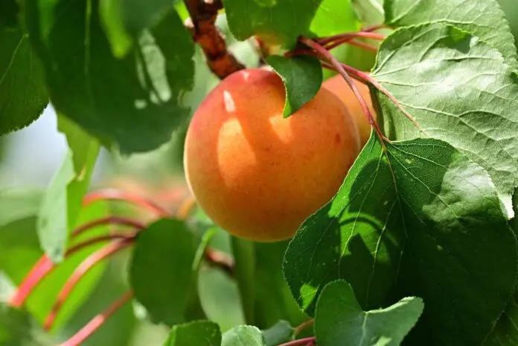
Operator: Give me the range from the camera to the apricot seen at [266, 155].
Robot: The apricot seen at [266, 155] sits 29.4 cm from the camera.
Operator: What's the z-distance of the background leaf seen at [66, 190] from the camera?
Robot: Looking through the camera, the background leaf seen at [66, 190] is about 35.7 cm away.
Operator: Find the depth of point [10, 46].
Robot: The range from the camera to point [10, 46] is 30.2 cm.
